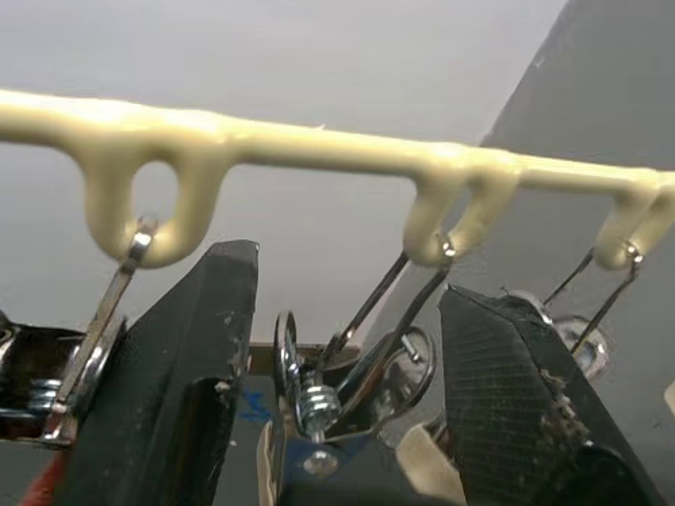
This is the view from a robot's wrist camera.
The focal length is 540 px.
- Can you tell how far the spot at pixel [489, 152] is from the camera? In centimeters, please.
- ~9.8 centimeters
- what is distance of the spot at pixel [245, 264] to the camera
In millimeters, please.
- ~84 millimeters
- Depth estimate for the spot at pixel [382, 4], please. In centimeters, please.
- ~52.3 centimeters
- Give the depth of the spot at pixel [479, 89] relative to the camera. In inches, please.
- ~24.8 inches
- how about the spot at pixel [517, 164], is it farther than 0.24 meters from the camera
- no
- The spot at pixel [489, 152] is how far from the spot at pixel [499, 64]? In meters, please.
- ~0.575 meters
